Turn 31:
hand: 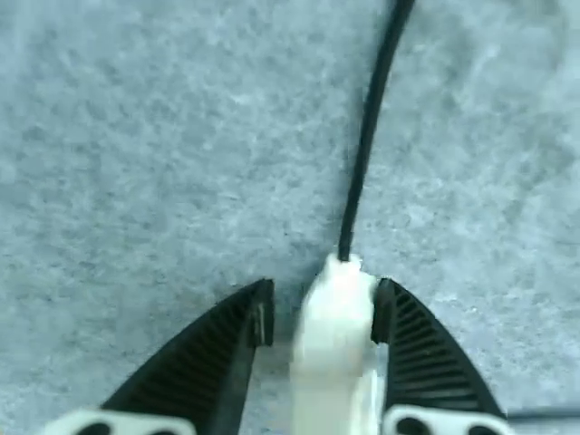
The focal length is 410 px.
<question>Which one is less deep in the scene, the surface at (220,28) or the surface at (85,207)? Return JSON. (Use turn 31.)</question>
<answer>{"answer": "surface at (220,28)"}</answer>
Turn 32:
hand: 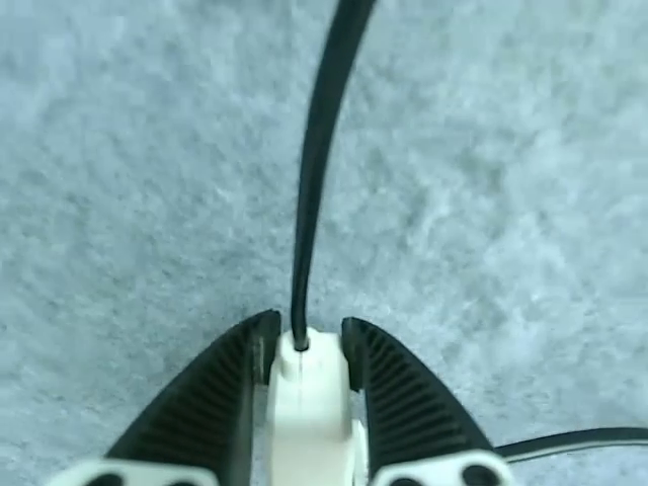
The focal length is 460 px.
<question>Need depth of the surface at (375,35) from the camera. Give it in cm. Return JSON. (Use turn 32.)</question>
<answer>{"answer_cm": 10.0}</answer>
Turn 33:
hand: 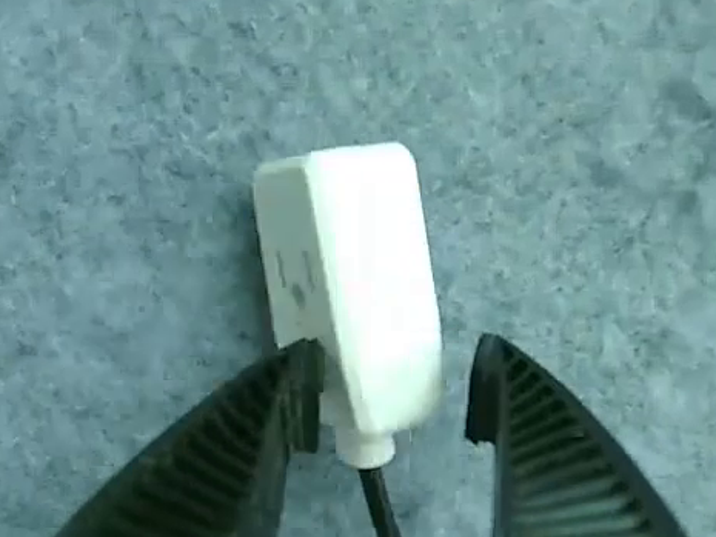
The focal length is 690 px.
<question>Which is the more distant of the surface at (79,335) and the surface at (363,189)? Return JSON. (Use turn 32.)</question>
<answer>{"answer": "surface at (79,335)"}</answer>
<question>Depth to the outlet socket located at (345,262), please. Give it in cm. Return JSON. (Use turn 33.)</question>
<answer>{"answer_cm": 11.2}</answer>
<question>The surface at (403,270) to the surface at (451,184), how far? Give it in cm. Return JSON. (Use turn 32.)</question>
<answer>{"answer_cm": 2.9}</answer>
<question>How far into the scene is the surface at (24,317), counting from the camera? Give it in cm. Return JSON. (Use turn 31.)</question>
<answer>{"answer_cm": 12.7}</answer>
